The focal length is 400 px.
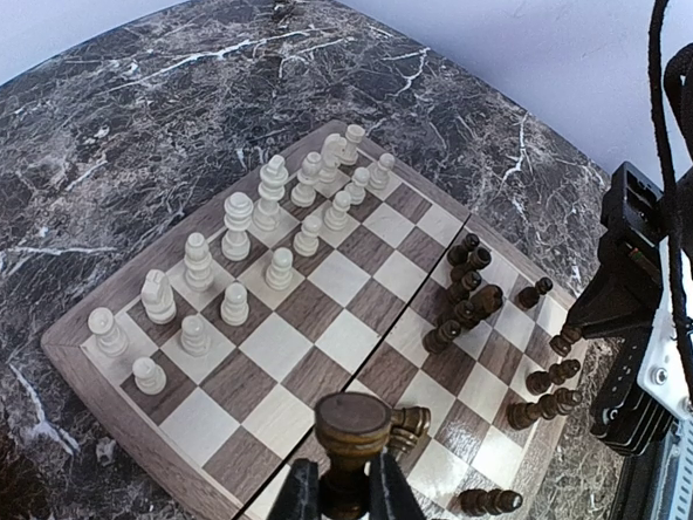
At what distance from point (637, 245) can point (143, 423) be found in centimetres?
25.5

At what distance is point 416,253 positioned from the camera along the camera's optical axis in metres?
0.278

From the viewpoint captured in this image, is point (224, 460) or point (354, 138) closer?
point (224, 460)

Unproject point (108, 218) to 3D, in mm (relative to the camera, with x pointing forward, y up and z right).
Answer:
(254, 30, -171)

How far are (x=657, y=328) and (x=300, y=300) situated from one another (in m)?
0.188

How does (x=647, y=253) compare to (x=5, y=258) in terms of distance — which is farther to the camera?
(x=5, y=258)

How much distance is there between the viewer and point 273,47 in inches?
16.77

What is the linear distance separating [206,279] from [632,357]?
217 millimetres

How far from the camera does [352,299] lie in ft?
0.805

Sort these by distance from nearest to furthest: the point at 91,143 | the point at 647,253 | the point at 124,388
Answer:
the point at 647,253 → the point at 124,388 → the point at 91,143

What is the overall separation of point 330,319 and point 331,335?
0.010 m

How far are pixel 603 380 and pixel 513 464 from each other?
152mm

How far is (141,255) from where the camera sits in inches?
8.74

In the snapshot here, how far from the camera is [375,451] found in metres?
0.078

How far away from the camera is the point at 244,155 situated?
320mm

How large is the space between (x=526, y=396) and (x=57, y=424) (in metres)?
0.293

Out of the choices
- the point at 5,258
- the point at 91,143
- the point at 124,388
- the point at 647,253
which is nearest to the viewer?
the point at 647,253

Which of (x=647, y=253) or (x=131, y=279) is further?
(x=131, y=279)

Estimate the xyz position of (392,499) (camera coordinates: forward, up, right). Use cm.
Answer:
(6.7, -4.6, 0.9)

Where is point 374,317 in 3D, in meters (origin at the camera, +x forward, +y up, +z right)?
(0.242, -0.035, 0.017)

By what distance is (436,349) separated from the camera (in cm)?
23.6

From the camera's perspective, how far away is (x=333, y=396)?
84 mm

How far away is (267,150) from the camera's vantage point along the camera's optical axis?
1.082 ft
